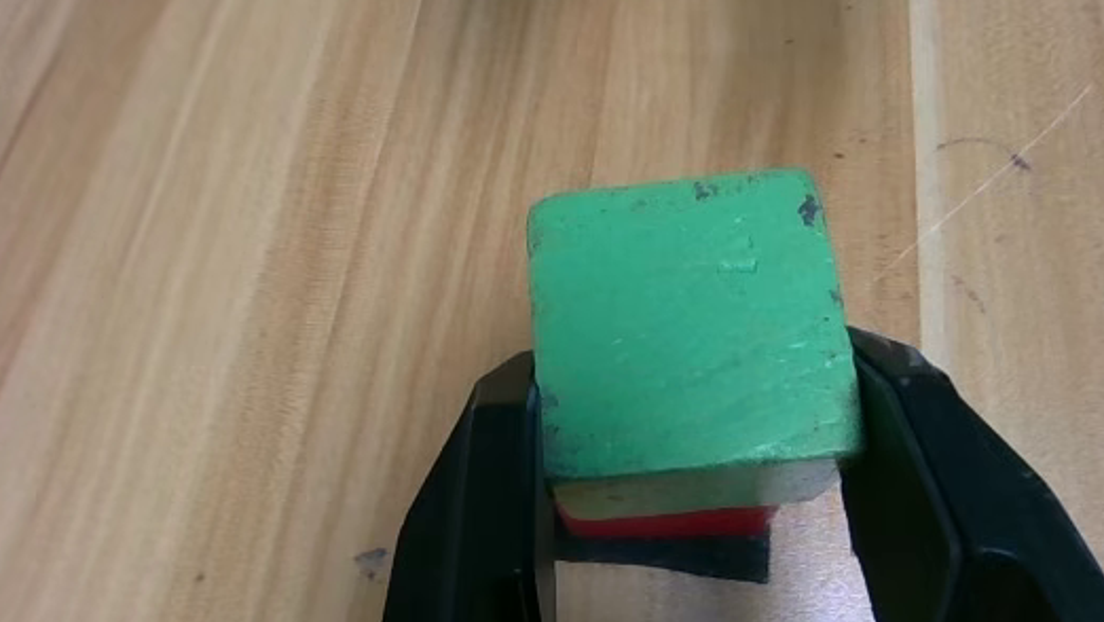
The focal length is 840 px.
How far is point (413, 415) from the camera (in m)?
0.194
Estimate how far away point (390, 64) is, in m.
0.234
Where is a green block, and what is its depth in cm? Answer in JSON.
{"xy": [692, 343], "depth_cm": 11.4}
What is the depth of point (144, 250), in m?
0.216
